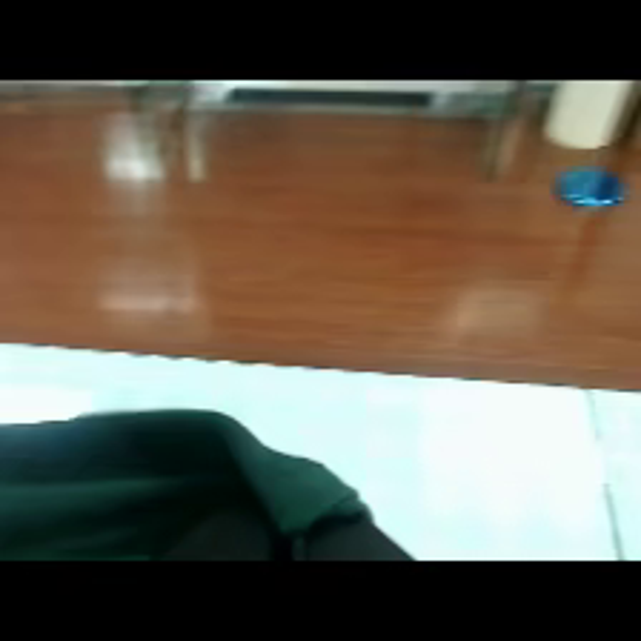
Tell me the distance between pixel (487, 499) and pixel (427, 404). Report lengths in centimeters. Around 15.2 cm.
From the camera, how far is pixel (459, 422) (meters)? Approximately 0.861 m.
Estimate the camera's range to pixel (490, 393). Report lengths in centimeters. 89.0 cm, roughly.
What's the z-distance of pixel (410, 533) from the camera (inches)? The camera is 29.8 in from pixel (410, 533).
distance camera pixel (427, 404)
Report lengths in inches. Estimated at 34.6 in.
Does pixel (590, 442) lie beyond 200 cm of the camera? Nope.
